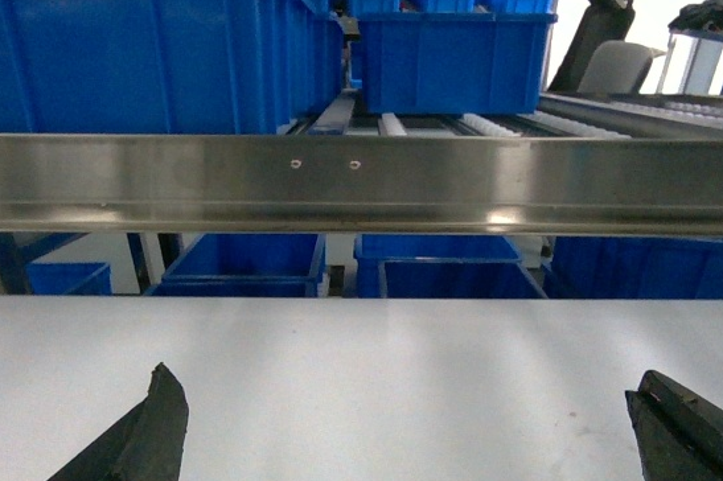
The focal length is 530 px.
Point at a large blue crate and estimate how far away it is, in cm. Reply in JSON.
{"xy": [428, 62], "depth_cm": 94.5}
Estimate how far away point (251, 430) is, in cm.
43.1
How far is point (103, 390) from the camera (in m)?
0.471
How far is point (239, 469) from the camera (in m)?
0.397
